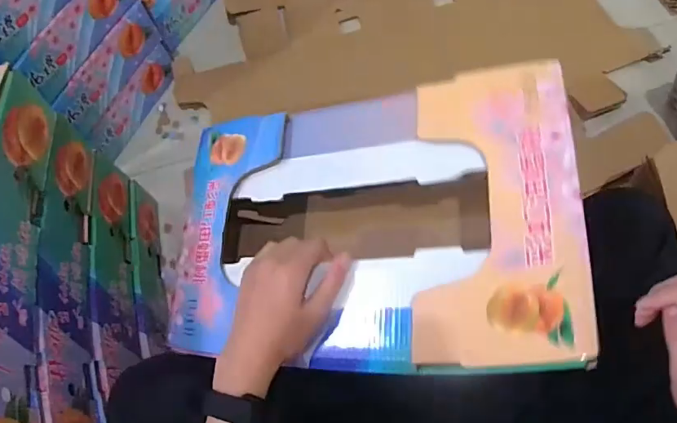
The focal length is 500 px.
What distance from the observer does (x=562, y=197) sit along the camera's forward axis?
0.346 m

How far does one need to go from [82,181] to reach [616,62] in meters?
0.839

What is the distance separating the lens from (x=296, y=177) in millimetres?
472

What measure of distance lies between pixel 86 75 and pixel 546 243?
0.671 m

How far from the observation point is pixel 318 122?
482mm

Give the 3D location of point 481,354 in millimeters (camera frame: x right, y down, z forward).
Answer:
(95, 104, 334)

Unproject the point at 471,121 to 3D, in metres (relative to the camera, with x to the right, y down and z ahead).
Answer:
(0.110, -0.074, 0.400)

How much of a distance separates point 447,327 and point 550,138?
6.52 inches

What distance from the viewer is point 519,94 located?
0.384 meters

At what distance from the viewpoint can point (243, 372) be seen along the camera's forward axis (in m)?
0.377

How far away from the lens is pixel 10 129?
39.9cm

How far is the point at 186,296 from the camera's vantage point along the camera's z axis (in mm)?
491

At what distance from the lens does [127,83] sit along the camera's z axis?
0.770 m

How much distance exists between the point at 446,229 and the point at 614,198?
0.981 ft

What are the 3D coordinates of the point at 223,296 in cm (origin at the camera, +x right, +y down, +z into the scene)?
(-11.0, 8.4, 46.8)

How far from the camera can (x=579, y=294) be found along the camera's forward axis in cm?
31.4
